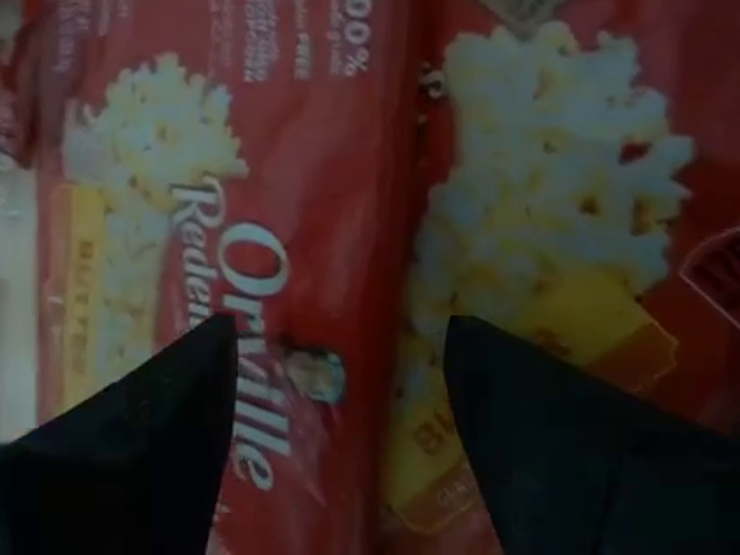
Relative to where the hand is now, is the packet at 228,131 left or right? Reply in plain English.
The lateral correction needed for the packet at 228,131 is to the left.
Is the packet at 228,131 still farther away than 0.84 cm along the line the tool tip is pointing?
yes
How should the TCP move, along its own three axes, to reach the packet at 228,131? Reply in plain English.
In gripper coordinates, the offset from the fingertips to the packet at 228,131 is 2.4 cm to the left, 3.7 cm up and 2.1 cm forward.
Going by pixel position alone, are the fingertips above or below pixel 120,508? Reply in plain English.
The fingertips appear above pixel 120,508 in the picture.
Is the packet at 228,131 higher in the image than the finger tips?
Yes.
